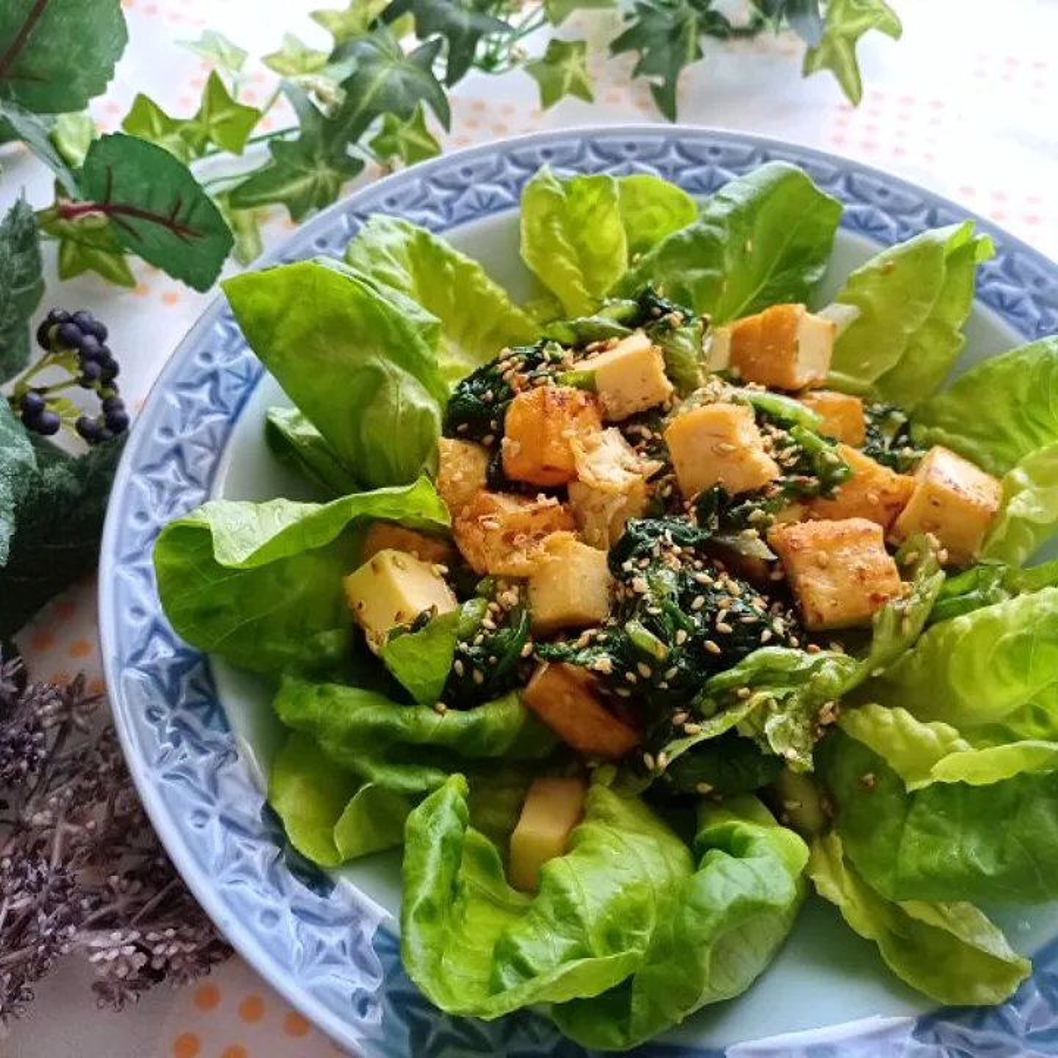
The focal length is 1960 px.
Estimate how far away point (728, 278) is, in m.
0.592
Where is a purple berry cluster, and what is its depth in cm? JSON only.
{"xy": [85, 376], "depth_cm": 58.1}
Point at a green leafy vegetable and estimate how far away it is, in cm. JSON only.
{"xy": [272, 572], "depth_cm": 51.0}
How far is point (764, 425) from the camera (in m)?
0.555
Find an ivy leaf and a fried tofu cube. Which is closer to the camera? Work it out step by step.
Ivy leaf: pixel (156, 207), depth ≈ 58.6 cm
Fried tofu cube: pixel (836, 570), depth ≈ 52.2 cm
Depths: 52.2 < 58.6
Closer: fried tofu cube
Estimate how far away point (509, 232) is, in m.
0.608
